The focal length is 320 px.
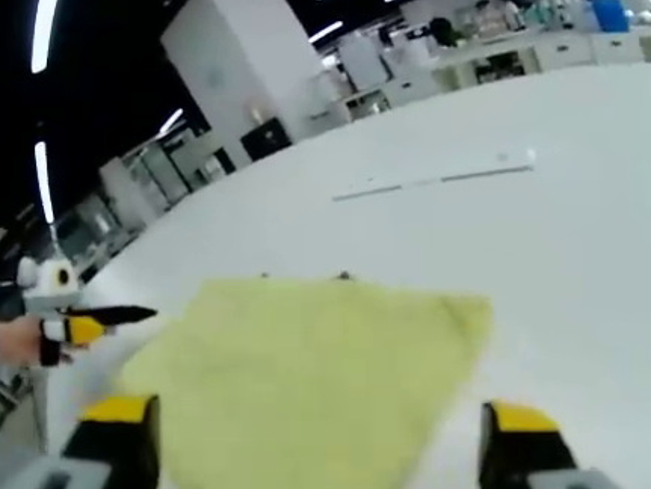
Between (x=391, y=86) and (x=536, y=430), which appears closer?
(x=536, y=430)

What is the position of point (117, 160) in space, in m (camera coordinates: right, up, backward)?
(-3.807, 1.576, -4.778)

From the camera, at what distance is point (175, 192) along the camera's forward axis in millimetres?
5508

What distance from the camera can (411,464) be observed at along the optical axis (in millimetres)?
118

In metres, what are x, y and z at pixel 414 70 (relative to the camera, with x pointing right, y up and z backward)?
(0.646, 1.256, -1.975)

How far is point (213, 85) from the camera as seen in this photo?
9.196ft

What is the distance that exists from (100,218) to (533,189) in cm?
625.1

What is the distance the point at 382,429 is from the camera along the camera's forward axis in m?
0.142

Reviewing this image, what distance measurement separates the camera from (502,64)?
3.497 meters

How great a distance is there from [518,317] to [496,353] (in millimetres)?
28

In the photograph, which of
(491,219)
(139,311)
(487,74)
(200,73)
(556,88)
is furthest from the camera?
(487,74)

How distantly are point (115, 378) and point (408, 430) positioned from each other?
38.5 cm

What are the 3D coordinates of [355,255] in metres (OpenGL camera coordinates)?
(0.029, -0.011, -0.308)

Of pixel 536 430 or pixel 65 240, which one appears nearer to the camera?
pixel 536 430

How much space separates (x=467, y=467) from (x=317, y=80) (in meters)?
2.743

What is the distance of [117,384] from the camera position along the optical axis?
314 mm

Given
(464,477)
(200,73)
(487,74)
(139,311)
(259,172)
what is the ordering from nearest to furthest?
(464,477)
(139,311)
(259,172)
(200,73)
(487,74)

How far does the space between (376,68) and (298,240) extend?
2.201m

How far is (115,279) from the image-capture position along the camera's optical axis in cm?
89.8

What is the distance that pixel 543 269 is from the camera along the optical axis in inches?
6.85

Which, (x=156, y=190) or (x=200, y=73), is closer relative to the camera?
(x=200, y=73)

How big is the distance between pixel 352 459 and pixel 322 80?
269.6 centimetres

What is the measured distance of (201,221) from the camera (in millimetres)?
861
